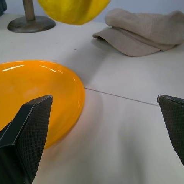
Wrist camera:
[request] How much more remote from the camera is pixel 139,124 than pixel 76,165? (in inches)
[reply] 1.9 in.
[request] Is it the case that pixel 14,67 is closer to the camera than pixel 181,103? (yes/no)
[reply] No.
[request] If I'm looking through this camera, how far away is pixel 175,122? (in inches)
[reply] 3.4 in.
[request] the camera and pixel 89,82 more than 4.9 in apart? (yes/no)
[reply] Yes.
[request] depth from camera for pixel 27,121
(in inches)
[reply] 2.5 in.
